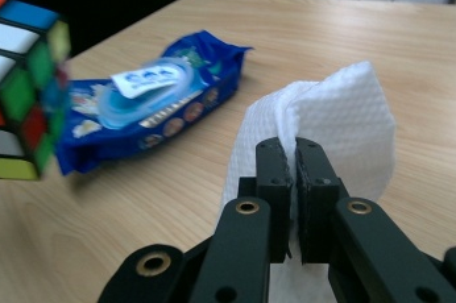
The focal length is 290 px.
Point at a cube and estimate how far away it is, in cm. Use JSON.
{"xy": [25, 29], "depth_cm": 11.3}
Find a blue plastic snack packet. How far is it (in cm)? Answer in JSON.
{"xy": [136, 108], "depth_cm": 26.9}
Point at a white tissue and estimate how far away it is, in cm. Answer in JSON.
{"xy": [361, 154], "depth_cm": 12.2}
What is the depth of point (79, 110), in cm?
26.9
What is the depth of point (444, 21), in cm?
33.9
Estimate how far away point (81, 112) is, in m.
0.27
